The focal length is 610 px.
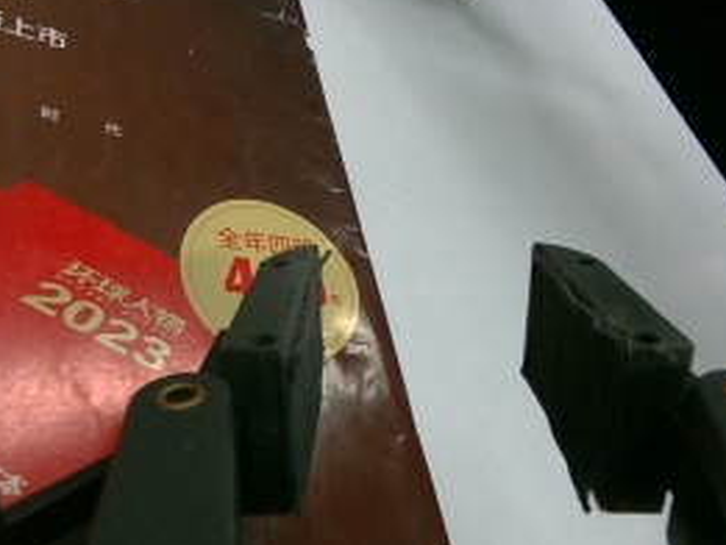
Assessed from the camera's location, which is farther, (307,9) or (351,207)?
(307,9)

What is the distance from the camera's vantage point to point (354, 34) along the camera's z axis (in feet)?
0.768

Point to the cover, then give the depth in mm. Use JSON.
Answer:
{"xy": [40, 196], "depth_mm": 116}

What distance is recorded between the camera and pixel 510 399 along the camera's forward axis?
0.581ft

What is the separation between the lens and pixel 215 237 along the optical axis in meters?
0.136

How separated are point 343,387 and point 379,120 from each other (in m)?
0.111

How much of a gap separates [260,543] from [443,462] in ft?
0.185

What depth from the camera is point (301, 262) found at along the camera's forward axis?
0.318 ft

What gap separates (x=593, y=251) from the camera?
0.270 meters

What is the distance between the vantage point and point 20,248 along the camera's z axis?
0.109 meters

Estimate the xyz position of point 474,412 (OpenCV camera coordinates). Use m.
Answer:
(0.030, 0.038, 0.164)

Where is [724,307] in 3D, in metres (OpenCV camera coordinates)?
(0.211, 0.020, 0.346)

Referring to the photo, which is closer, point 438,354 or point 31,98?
point 31,98

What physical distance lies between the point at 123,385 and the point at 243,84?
0.095 meters

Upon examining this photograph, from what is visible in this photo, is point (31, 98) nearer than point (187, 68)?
Yes

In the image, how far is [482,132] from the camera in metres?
0.262

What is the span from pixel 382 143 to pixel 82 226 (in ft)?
0.368

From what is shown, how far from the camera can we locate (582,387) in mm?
83
